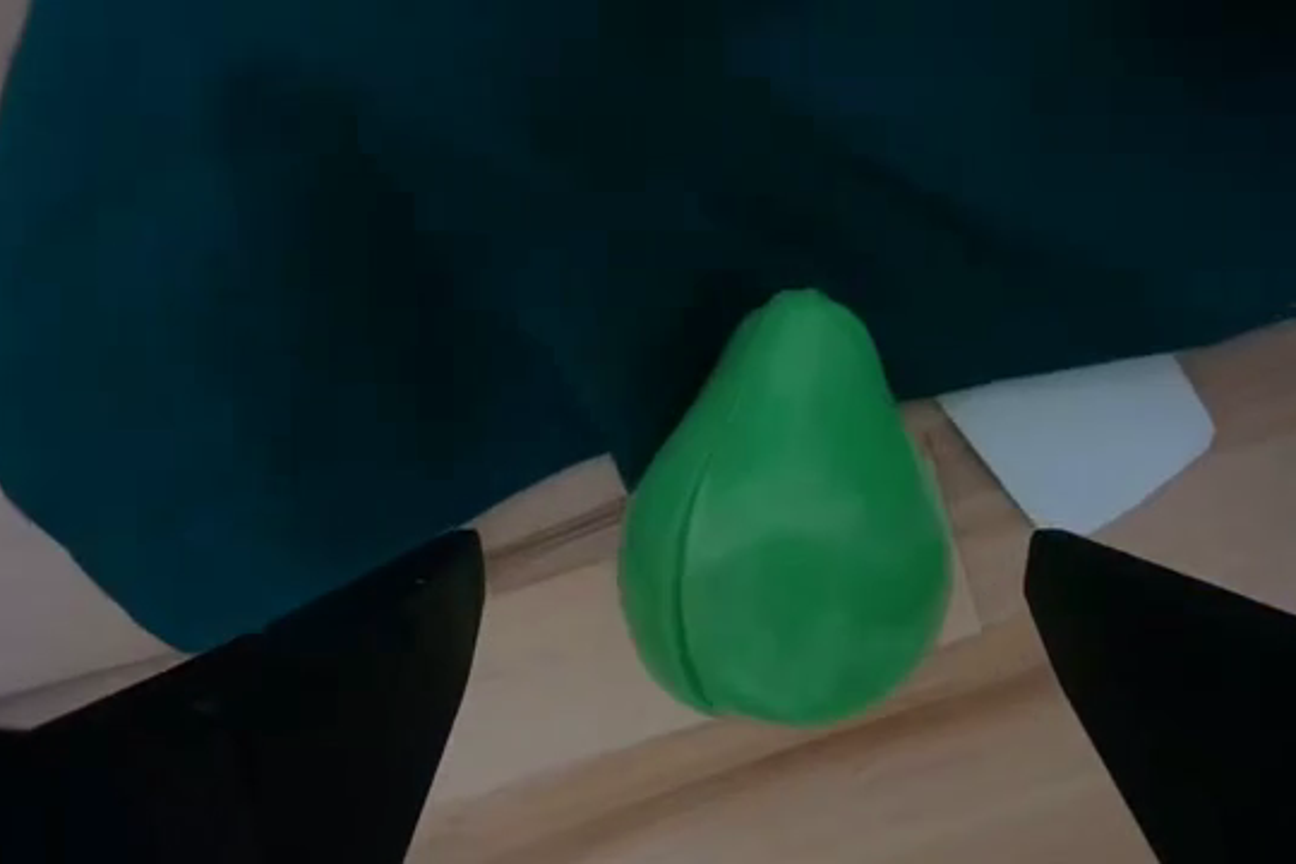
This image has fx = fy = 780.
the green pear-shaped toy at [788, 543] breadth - 5 cm.
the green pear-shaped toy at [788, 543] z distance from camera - 10 cm.
